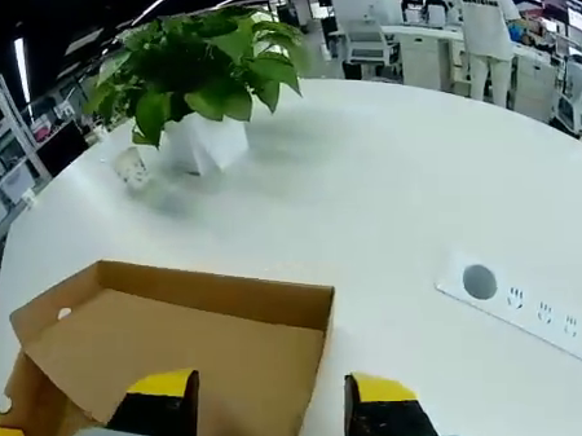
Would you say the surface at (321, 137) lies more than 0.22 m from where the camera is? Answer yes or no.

yes

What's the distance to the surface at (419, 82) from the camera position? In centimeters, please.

236.1 cm

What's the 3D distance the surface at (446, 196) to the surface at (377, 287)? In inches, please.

6.9 in

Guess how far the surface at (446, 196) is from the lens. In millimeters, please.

323 mm

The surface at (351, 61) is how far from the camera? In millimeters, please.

2665 mm

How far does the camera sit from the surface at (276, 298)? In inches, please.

8.3 in

